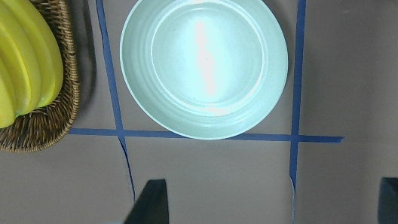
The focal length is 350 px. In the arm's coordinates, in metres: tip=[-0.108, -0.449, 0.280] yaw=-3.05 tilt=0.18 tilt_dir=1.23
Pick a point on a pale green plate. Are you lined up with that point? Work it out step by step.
Pale green plate: pixel (203, 57)
Spot straight below the gripper: (279, 52)
Offset right in the picture ≈ -0.089 m
Offset up in the picture ≈ -0.008 m
Picture right, in the arm's axes = (cos(yaw), sin(yaw)) = (cos(-3.05), sin(-3.05)) = (-0.996, -0.091)
Picture up, in the arm's axes = (-sin(yaw), cos(yaw)) = (0.091, -0.996)
Move = offset right × picture right + offset up × picture up = -0.089 × (-0.996, -0.091) + (-0.008) × (0.091, -0.996) = (0.088, 0.016) m
Target = tip + move = (-0.108, -0.449) + (0.088, 0.016) = (-0.020, -0.433) m
Length of the move = √(0.088² + 0.016²) = 0.089 m
Lined up (within 0.02 m)? 0.089 ≥ 0.02, so no
